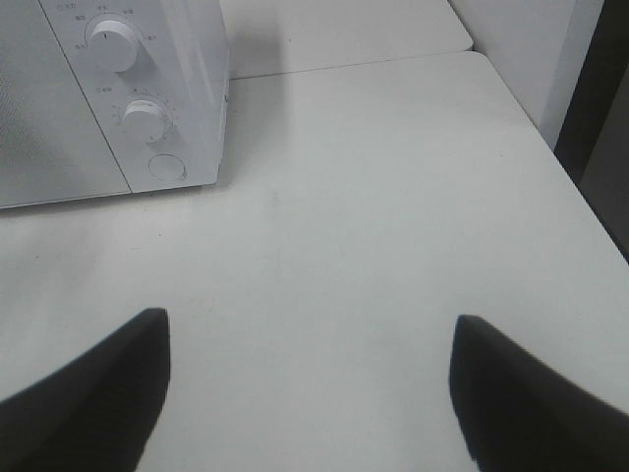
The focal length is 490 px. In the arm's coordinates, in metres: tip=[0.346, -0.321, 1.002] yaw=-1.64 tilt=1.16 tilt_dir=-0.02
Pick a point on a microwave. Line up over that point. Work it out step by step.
Microwave: pixel (59, 119)
Spot straight below the gripper: below the image
Error right in the image: about -0.239 m
Error up in the image: about 0.323 m
Image right, in the arm's axes = (cos(yaw), sin(yaw)) = (cos(-1.64), sin(-1.64)) = (-0.069, -0.998)
Image up, in the arm's axes = (-sin(yaw), cos(yaw)) = (0.998, -0.069)
Move = error right * image right + error up * image up = -0.239 * (-0.069, -0.998) + 0.323 * (0.998, -0.069) = (0.339, 0.216) m
New position = tip + move = (0.346, -0.321) + (0.339, 0.216) = (0.685, -0.105) m
Length of the move = sqrt(0.339^2 + 0.216^2) = 0.402 m
Already lined up (within 0.02 m)? 0.402 >= 0.02, so no
